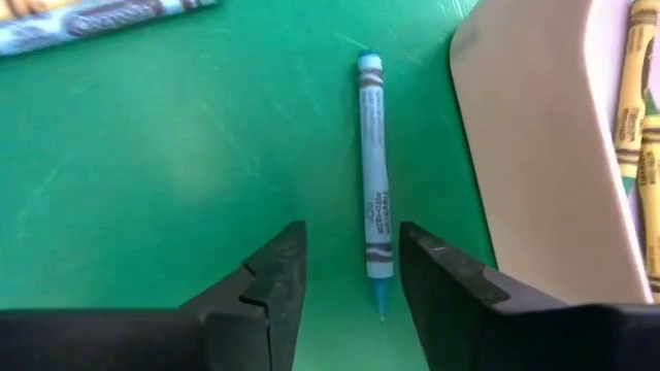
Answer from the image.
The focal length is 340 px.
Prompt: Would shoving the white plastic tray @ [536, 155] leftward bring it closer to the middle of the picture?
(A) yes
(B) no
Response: A

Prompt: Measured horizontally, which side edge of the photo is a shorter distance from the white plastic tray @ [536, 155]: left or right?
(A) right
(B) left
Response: A

